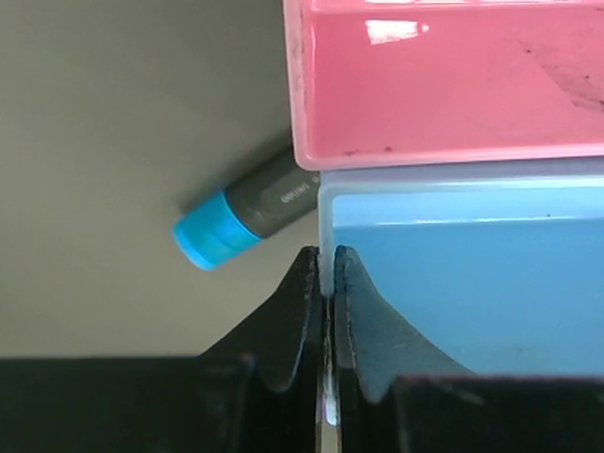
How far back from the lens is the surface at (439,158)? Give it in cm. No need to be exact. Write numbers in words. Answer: Twelve centimetres
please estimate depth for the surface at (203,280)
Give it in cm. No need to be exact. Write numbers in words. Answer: Twenty-seven centimetres
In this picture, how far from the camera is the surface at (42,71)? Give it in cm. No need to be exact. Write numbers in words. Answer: Twenty-two centimetres
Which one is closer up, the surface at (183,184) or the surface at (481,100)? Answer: The surface at (481,100)
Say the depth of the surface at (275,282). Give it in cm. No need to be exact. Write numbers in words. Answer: Twenty-seven centimetres
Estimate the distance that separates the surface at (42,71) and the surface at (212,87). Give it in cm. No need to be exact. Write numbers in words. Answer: Seven centimetres
